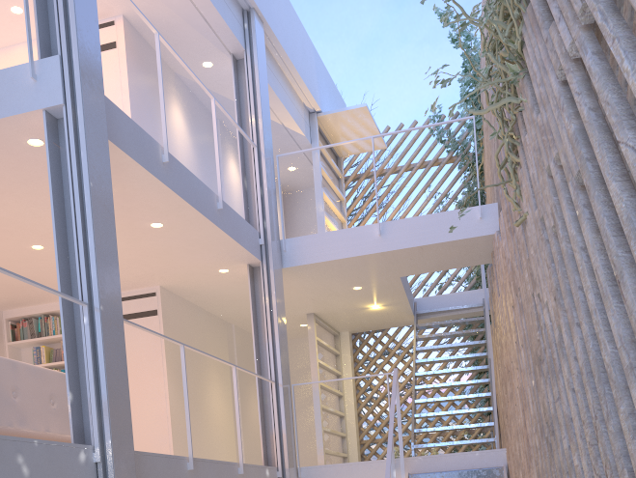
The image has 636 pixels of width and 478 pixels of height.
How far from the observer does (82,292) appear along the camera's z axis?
2911 millimetres

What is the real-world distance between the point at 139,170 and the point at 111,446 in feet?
4.26

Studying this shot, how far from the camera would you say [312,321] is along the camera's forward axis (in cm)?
591

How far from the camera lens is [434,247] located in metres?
4.77

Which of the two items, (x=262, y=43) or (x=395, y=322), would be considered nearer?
(x=262, y=43)

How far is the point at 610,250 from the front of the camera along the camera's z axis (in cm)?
120

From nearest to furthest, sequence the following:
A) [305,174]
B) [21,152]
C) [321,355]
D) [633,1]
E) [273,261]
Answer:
[633,1] → [21,152] → [273,261] → [321,355] → [305,174]

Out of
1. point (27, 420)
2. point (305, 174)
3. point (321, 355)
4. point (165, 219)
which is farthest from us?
point (305, 174)

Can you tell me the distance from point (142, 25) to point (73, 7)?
69.0 inches

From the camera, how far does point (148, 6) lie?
15.7ft

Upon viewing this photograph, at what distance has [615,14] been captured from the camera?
4.09 feet

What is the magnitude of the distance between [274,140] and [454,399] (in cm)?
224

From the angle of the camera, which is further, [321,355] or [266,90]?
[321,355]

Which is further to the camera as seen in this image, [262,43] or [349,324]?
[349,324]

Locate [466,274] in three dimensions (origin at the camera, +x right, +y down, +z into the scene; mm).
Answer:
(1166, 267, 6548)

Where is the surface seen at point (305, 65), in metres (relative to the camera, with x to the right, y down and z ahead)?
(-0.07, -1.07, 6.09)

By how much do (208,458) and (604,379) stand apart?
14.0ft

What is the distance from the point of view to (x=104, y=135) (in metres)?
3.19

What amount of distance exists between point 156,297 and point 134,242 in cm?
75

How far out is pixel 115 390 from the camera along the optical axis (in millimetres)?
2821

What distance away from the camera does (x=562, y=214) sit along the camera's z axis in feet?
5.96

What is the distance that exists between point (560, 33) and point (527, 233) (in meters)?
0.89

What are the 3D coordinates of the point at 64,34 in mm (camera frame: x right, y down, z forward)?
(-857, -637, 3179)
